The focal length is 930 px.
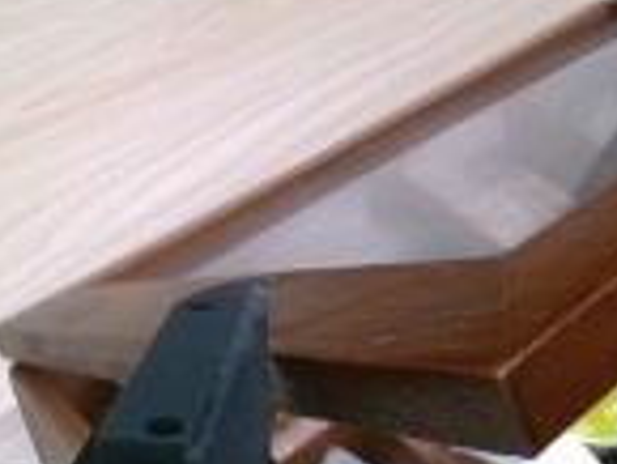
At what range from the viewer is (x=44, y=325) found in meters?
0.22

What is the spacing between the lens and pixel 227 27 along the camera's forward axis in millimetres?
455

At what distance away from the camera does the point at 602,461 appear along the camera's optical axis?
0.766 feet

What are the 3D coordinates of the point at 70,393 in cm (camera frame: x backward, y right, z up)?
(-23.7, -6.0, -4.1)

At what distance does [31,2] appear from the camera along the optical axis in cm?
46.7

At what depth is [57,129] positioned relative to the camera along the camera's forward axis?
0.40 metres

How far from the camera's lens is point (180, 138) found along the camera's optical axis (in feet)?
1.29

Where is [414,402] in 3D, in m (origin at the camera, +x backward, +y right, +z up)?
(-0.088, 0.010, -0.017)

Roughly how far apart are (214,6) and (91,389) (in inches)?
10.80

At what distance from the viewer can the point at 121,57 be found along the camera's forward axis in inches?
17.12

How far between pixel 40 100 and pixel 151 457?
360 millimetres

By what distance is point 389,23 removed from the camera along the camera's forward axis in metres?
0.46

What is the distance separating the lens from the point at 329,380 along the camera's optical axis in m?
0.10

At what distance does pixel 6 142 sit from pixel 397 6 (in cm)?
20.3

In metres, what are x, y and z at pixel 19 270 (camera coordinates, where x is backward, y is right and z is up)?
(-0.336, -0.102, -0.014)
